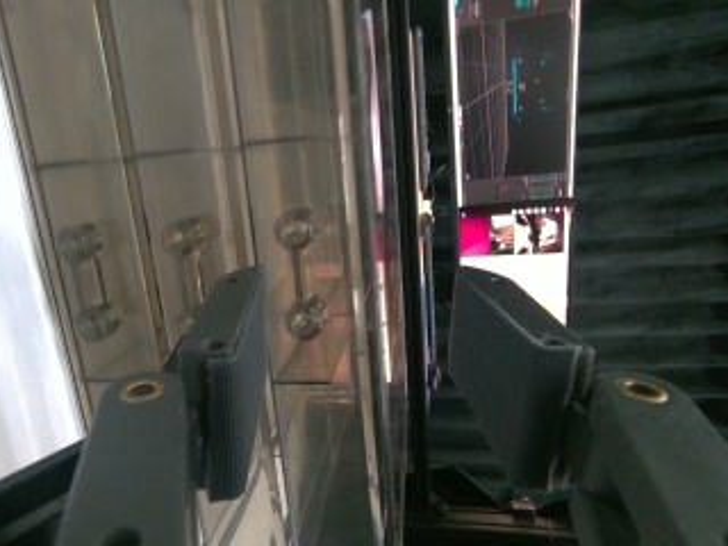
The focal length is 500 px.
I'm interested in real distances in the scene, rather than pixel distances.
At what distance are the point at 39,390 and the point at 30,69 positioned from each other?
9.5 centimetres

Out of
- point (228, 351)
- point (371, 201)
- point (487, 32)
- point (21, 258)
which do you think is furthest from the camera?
point (487, 32)

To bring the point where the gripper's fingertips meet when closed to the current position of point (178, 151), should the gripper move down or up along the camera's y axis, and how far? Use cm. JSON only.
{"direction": "up", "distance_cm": 3.8}

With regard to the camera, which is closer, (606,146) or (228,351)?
(228,351)

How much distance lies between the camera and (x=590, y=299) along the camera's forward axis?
212.0cm

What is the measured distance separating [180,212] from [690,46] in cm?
222.6

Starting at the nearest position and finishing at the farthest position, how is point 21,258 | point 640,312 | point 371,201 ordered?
point 371,201 → point 21,258 → point 640,312

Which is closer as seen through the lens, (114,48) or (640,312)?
(114,48)

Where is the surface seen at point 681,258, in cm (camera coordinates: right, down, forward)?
(123.1, -5.7, 204.5)

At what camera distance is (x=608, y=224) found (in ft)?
6.657

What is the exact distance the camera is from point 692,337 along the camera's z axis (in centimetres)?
213.2

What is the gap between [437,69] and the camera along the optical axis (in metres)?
1.529

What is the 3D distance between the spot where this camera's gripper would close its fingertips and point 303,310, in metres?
0.018

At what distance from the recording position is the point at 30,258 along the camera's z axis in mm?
142

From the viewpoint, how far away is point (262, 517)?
0.492 feet

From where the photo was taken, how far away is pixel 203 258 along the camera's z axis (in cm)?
12.6

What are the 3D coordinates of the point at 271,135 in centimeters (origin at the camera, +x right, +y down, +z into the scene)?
(-2.1, -3.2, 11.2)

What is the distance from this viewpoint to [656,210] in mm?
2002

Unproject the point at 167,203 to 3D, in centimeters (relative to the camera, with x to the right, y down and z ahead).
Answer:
(-5.1, -1.8, 12.3)

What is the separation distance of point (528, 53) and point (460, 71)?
0.643 ft

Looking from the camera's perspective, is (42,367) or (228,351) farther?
(42,367)

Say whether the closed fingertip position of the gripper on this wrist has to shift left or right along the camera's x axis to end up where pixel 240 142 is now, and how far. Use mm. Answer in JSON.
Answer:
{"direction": "left", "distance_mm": 27}

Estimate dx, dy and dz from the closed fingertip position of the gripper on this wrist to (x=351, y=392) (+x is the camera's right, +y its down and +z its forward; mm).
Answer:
(-2, 23, 18)

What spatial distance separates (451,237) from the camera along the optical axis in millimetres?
1641

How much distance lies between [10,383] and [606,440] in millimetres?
151

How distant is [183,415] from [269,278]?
6.5 cm

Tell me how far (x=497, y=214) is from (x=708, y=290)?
1.060 m
